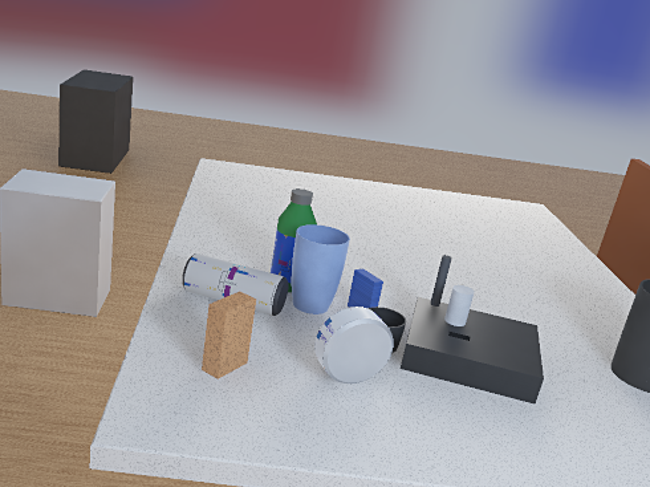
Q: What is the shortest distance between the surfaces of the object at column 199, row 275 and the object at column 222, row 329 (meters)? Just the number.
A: 0.101
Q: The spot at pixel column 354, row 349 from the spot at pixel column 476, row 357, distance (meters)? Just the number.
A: 0.157
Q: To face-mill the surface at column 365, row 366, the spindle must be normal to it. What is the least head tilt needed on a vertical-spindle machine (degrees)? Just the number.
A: 90
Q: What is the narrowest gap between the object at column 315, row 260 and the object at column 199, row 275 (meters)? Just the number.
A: 0.009
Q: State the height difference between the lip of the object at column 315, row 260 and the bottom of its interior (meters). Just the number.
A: 0.101
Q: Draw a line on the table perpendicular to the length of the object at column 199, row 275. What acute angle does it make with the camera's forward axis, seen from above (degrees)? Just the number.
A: 16
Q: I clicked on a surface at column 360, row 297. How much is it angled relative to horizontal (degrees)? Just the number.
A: 90
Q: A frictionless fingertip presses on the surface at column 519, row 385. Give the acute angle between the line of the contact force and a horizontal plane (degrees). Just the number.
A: 0
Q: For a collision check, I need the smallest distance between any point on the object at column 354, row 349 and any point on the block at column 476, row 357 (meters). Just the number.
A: 0.032
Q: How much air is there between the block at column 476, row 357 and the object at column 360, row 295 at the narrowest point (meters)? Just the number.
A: 0.048
